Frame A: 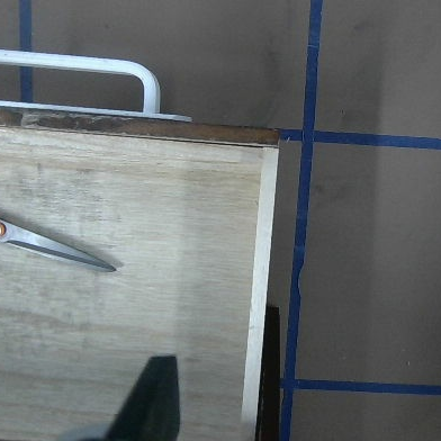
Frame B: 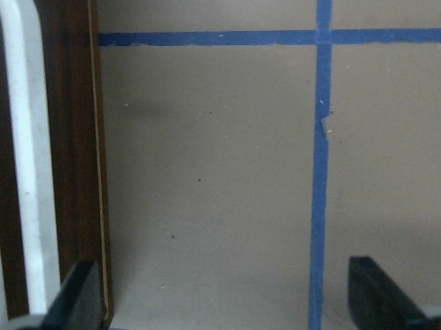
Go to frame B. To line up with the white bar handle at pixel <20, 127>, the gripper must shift left.
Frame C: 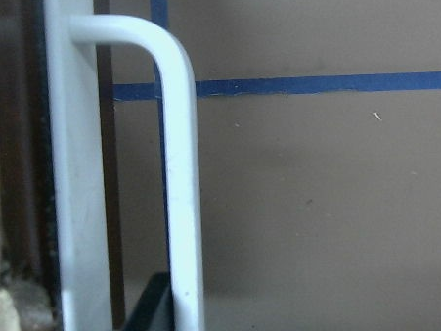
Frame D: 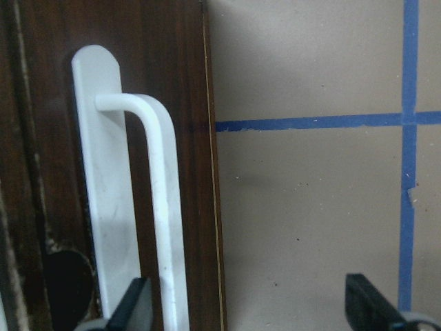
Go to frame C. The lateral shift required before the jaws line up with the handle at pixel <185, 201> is 4 centimetres to the left.
